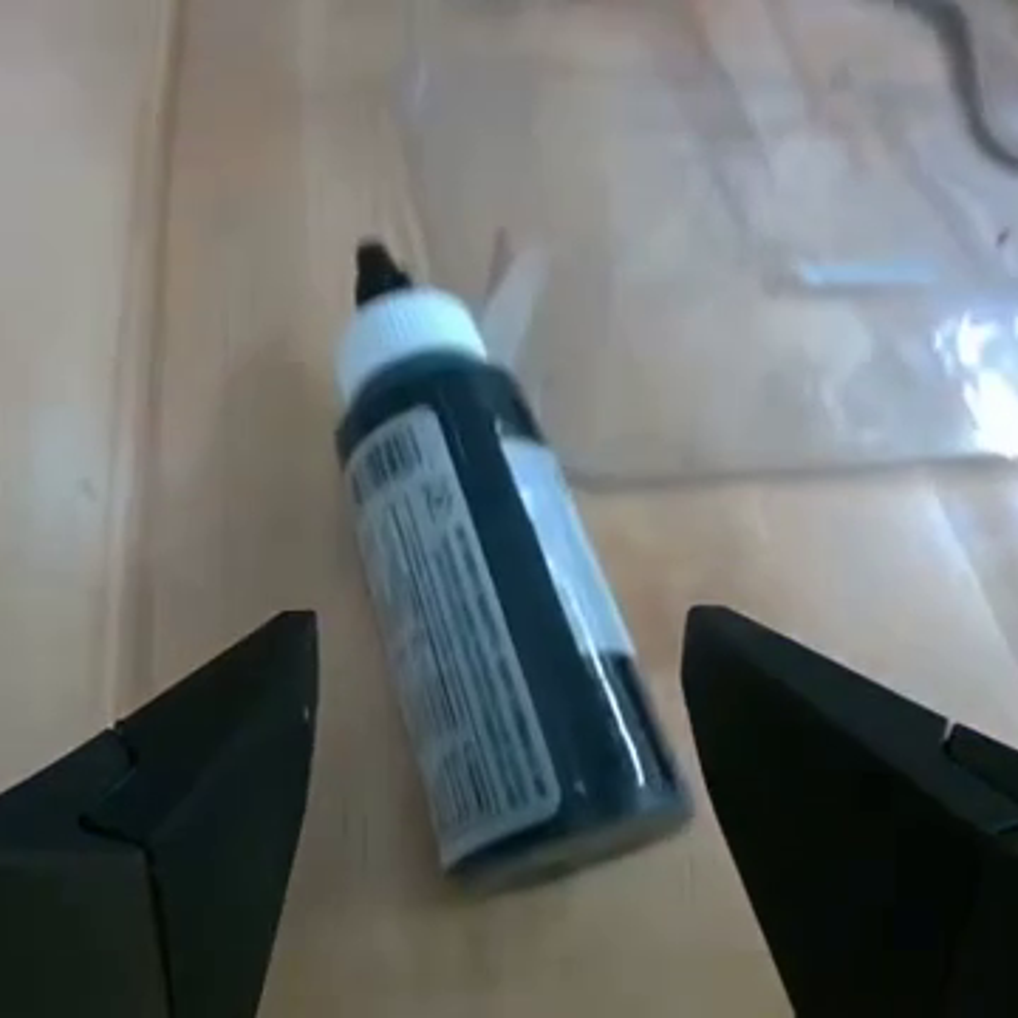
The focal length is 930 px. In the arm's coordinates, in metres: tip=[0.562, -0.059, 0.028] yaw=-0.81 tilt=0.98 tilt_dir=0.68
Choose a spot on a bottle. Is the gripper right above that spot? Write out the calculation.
Bottle: pixel (470, 637)
Where the gripper would land: (512, 689)
Error right in the image ≈ -0.005 m
Error up in the image ≈ 0.009 m
Image right, in the arm's axes = (cos(yaw), sin(yaw)) = (cos(-0.81), sin(-0.81)) = (0.689, -0.724)
Image up, in the arm's axes = (-sin(yaw), cos(yaw)) = (0.724, 0.689)
Move = error right × image right + error up × image up = -0.005 × (0.689, -0.724) + 0.009 × (0.724, 0.689) = (0.003, 0.010) m
New position = tip + move = (0.562, -0.059) + (0.003, 0.010) = (0.565, -0.049) m
Distance to move = √(0.003² + 0.010²) = 0.010 m
Lined up (within 0.02 m)? 0.010 < 0.02, so yes
